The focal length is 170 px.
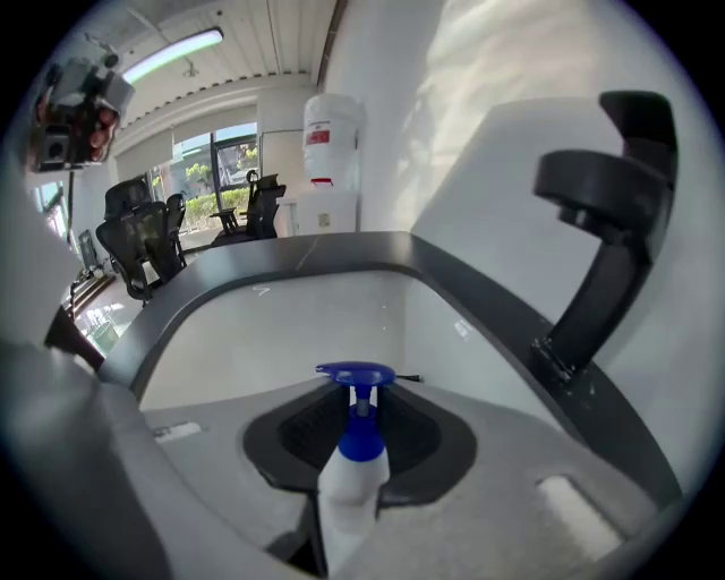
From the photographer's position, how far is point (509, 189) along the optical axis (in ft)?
0.545

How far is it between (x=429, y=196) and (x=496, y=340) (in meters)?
0.319

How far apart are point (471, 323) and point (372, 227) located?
61.2 centimetres

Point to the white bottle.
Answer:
[348, 482]

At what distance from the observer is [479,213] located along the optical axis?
223mm

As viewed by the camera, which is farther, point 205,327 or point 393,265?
point 393,265

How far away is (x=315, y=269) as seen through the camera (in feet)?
0.747

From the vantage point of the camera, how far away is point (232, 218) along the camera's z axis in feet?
5.156

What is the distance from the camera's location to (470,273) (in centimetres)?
23.3

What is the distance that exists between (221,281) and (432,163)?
16.99 inches

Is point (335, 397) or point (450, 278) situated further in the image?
point (450, 278)

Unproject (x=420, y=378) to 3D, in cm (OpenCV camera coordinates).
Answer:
(7.4, 11.2, 19.8)

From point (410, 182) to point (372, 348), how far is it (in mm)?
397

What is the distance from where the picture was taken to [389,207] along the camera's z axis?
0.515m

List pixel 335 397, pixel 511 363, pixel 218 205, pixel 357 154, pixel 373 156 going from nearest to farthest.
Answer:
pixel 335 397
pixel 511 363
pixel 373 156
pixel 357 154
pixel 218 205

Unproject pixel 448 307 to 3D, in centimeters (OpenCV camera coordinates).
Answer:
(9.6, 1.8, 18.2)

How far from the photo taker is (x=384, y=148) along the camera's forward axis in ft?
1.540

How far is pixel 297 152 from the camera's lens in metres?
2.183
